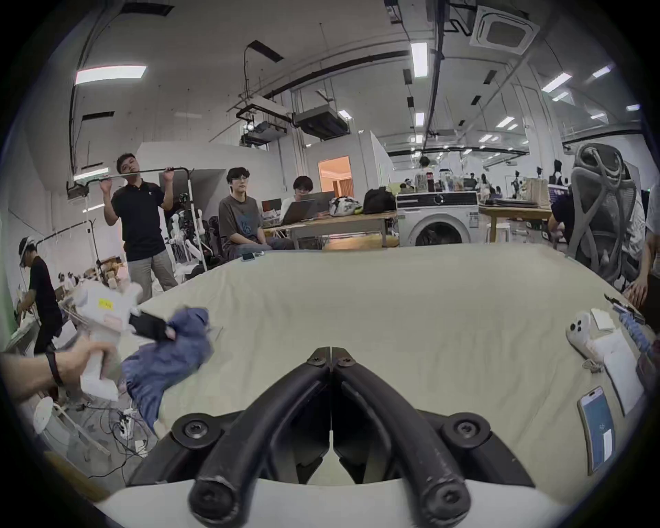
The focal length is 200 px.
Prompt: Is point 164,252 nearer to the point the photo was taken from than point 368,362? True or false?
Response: false

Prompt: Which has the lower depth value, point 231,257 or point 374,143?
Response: point 231,257

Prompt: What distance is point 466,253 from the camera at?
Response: approximately 0.74m

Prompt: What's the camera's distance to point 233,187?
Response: approximately 1.56m

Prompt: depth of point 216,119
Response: approximately 4.60m

